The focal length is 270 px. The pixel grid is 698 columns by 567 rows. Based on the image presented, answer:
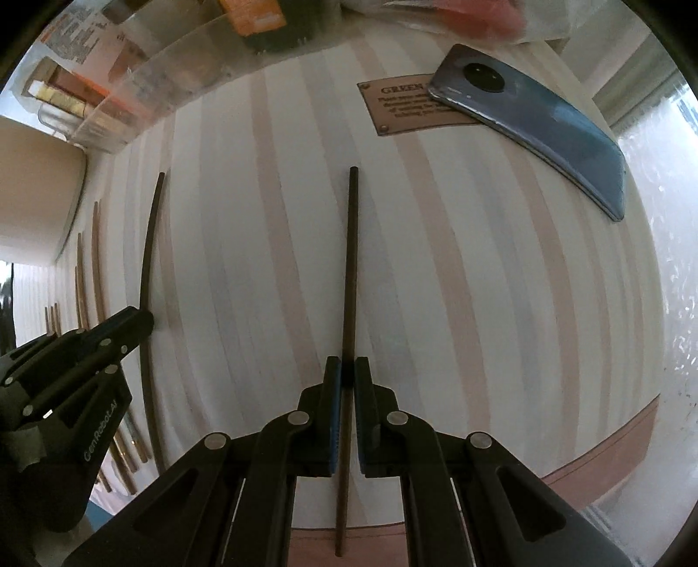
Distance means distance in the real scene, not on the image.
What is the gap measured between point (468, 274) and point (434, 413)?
0.257ft

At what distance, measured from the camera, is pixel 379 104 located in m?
0.145

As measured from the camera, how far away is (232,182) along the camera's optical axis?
15.7cm

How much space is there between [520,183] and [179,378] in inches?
10.33

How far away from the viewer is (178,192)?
0.162m

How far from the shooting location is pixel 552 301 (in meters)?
0.125

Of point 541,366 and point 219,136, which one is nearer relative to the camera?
point 541,366

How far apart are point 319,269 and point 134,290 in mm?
157

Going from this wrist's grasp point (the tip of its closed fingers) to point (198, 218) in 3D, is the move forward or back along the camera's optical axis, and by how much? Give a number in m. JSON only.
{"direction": "forward", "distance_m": 0.029}

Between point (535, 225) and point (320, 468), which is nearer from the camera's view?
point (320, 468)

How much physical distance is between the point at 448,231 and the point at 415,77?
122 millimetres

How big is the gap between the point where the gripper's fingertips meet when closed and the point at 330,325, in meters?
0.025

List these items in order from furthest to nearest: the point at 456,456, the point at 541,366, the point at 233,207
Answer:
1. the point at 233,207
2. the point at 541,366
3. the point at 456,456

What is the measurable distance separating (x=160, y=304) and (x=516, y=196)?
9.73 inches

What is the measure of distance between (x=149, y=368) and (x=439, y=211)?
22.9 cm

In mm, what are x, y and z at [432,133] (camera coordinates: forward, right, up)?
(140, 54, 99)

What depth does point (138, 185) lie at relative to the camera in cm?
17.1

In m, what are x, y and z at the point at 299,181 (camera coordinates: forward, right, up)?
(0.150, -0.028, 0.067)

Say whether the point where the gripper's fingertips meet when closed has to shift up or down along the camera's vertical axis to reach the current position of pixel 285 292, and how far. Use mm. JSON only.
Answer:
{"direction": "up", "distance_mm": 36}

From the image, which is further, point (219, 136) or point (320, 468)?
point (219, 136)

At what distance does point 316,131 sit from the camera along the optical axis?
0.493 ft

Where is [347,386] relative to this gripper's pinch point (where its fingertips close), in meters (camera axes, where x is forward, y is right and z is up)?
(-0.005, -0.001, -0.009)

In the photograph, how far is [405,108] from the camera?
14.3cm

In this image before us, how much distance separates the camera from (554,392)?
0.121 m

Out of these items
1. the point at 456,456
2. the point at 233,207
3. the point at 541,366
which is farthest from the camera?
the point at 233,207

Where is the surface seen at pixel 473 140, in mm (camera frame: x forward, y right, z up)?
(136, 81, 96)

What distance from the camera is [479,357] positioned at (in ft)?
0.428
